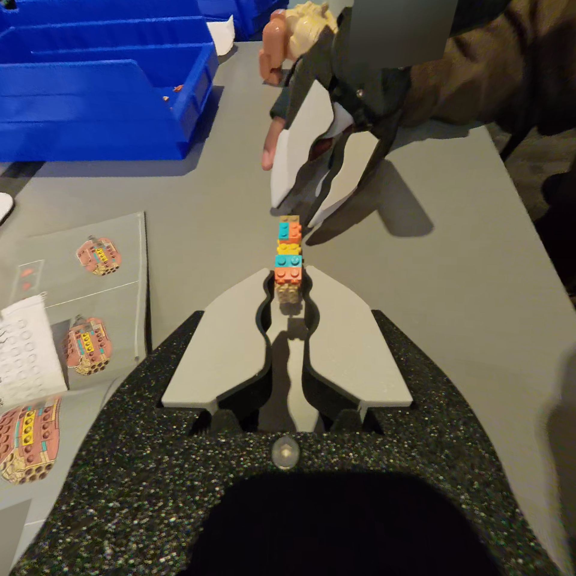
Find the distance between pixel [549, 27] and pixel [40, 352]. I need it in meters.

0.535 meters

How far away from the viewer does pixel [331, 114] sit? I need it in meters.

0.187 meters

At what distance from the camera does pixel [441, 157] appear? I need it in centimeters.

28.6 centimeters

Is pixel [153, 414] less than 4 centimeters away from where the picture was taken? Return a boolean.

False

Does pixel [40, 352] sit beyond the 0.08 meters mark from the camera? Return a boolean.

True

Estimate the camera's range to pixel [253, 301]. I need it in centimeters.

10.0 centimeters

